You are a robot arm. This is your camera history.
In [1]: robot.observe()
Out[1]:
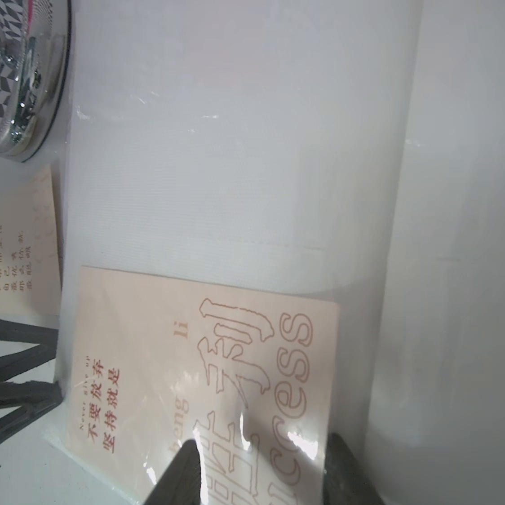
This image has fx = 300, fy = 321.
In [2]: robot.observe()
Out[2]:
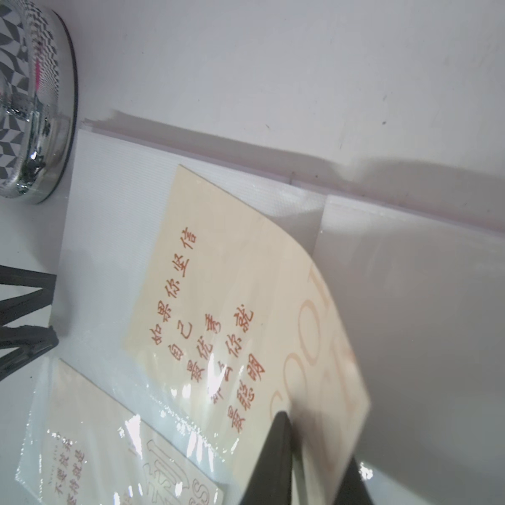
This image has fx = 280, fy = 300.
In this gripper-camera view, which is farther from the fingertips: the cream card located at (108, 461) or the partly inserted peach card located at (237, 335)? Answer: the cream card
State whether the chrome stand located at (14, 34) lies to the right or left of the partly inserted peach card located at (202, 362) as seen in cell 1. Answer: left
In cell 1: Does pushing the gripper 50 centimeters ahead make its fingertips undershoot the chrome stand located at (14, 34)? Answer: no
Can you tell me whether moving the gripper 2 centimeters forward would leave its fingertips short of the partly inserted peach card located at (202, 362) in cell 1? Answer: yes
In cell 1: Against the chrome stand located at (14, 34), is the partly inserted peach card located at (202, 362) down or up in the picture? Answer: down
